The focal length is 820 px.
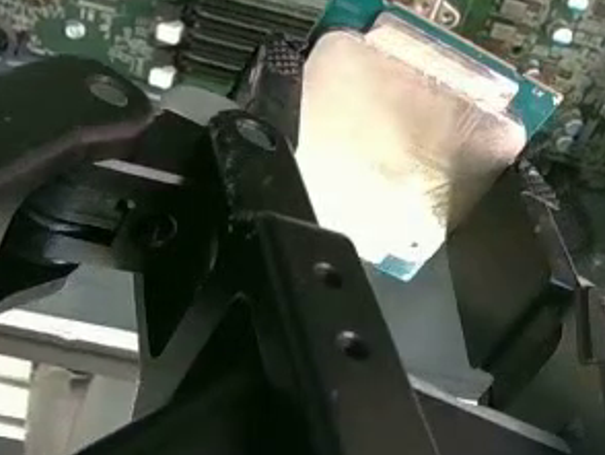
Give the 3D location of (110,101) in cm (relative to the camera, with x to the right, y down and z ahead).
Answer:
(-2.4, -1.6, 10.2)

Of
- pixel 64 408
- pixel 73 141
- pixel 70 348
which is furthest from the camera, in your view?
pixel 64 408

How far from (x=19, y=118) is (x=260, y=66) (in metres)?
0.052

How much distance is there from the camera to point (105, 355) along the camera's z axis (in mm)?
237

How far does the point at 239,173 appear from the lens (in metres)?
0.102

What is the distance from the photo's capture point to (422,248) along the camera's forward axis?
161 millimetres

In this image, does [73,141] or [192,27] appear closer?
[73,141]

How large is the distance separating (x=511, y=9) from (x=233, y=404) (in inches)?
10.72

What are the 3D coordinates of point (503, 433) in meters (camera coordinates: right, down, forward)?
(0.022, 0.022, 0.089)

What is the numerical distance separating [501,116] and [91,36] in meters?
0.239

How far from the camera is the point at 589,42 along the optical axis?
1.069 ft

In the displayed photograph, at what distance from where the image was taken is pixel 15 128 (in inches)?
3.51

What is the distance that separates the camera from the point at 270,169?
106 mm

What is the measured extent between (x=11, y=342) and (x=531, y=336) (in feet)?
0.534

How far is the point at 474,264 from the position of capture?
146 mm

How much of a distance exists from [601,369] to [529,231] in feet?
0.124

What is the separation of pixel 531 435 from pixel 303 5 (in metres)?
0.257

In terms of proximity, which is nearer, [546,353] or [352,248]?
[352,248]

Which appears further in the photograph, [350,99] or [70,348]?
[70,348]

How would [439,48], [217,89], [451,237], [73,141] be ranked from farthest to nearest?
[217,89] > [451,237] > [439,48] > [73,141]

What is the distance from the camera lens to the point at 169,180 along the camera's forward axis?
0.105m

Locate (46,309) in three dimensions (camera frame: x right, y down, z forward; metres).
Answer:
(-0.071, 0.023, 0.231)

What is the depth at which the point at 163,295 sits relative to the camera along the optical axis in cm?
10.9
